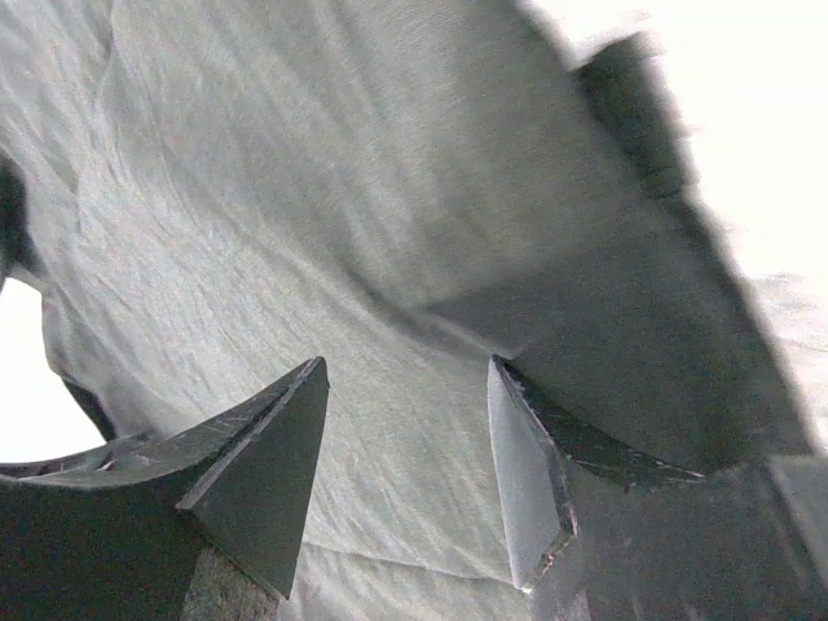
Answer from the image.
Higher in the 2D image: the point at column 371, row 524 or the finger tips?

The finger tips.

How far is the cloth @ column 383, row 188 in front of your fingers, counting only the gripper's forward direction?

1.4in.

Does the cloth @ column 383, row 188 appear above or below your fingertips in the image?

Above.

